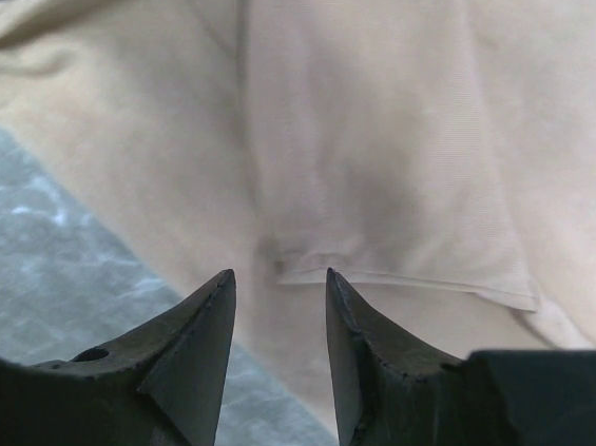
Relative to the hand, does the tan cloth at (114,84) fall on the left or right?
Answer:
From what I can see, left.
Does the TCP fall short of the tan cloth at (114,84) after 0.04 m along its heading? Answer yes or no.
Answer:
Yes.
